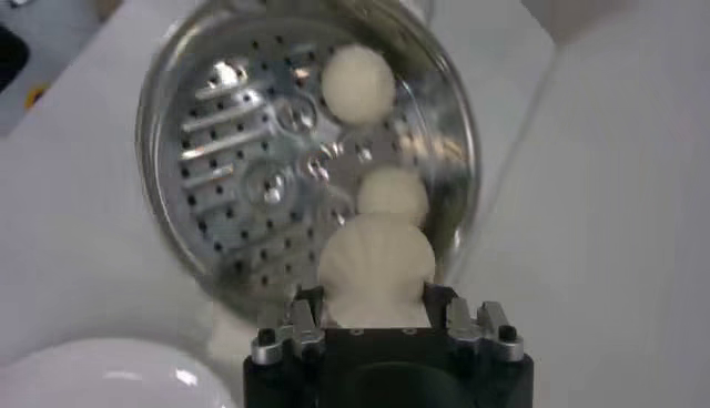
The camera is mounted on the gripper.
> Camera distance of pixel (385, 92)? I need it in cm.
Estimated at 35.7 cm.
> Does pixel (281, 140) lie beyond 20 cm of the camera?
yep
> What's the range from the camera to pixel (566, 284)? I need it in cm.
Maybe 47.7 cm.
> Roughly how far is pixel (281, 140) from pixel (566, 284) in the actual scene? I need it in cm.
That's roughly 40.5 cm.
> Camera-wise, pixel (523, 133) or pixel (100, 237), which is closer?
Pixel (100, 237) is nearer.
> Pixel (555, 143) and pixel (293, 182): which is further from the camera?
Pixel (555, 143) is further away.
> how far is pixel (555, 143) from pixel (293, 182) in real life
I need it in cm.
Approximately 48.5 cm.
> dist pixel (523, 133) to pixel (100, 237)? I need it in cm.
My estimate is 69.0 cm.
